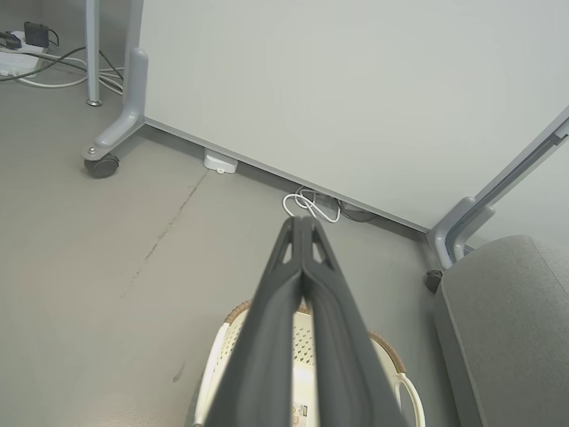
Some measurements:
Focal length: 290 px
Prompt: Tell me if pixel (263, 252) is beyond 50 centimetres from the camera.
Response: Yes

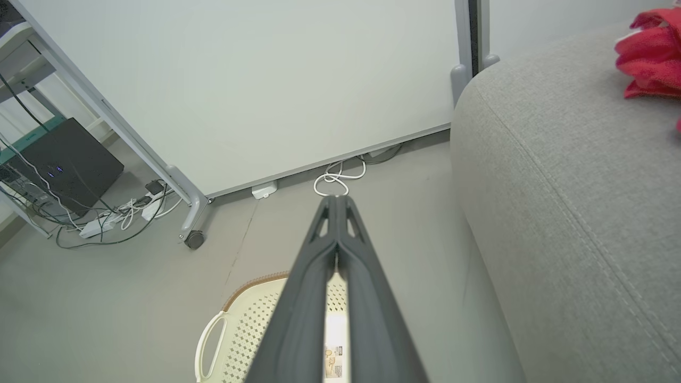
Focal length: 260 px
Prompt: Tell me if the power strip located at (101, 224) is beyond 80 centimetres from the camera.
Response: Yes

